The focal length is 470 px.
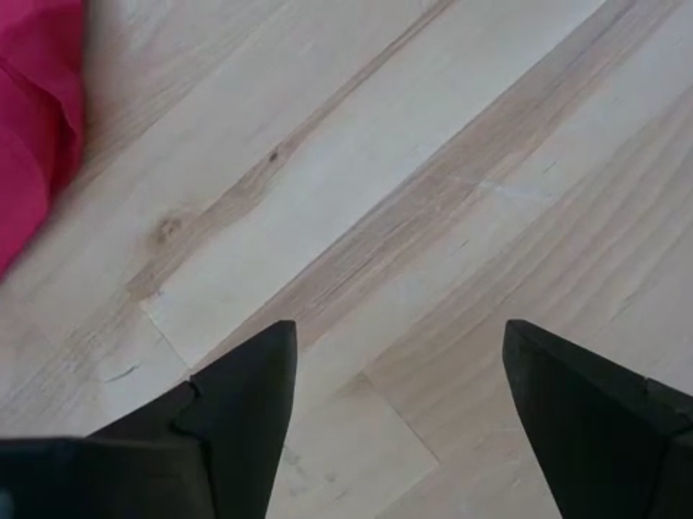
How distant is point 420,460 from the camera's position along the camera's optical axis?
0.601 ft

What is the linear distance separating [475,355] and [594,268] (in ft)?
0.19

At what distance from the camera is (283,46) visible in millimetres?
203

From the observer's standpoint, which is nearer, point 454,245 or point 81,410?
point 454,245

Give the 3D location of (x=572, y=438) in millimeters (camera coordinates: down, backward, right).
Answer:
(30, -77, 38)

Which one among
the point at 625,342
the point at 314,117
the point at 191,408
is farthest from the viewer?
the point at 314,117

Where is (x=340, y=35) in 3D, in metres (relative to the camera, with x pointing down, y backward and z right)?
(-0.096, -0.200, -0.003)

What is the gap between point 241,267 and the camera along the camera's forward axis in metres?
0.20

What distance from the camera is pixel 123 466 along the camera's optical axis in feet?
0.14

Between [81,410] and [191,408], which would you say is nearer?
[191,408]

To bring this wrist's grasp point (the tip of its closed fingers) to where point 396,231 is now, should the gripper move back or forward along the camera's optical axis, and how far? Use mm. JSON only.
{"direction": "forward", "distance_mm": 82}

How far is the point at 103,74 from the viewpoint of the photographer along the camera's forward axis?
216 millimetres

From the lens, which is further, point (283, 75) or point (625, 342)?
point (283, 75)

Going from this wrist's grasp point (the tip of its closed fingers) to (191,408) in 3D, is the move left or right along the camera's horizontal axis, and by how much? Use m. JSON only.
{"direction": "left", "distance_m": 0.036}

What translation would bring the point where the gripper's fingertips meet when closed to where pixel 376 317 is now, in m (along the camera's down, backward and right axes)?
(0.004, -0.081, -0.002)

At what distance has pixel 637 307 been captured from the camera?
174 millimetres

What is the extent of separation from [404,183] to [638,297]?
0.10 meters

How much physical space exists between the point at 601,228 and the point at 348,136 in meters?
0.11

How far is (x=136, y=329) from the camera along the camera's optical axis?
206mm

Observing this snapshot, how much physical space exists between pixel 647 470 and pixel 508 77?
0.543 ft

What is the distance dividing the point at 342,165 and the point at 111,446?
165 mm

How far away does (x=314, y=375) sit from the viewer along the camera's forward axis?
19.2 cm

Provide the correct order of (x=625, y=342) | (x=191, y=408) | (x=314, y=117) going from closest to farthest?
(x=191, y=408) < (x=625, y=342) < (x=314, y=117)

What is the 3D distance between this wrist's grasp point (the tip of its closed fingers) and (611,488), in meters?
0.05

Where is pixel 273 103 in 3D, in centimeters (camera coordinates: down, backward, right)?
(-6.7, -20.2, -3.1)

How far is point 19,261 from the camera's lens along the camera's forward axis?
217 mm

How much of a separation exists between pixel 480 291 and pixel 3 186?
0.21 metres
